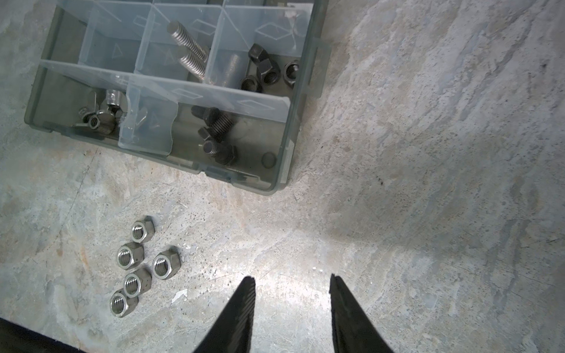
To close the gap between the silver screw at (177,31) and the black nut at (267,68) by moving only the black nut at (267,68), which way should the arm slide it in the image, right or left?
left
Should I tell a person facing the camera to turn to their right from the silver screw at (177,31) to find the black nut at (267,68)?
no
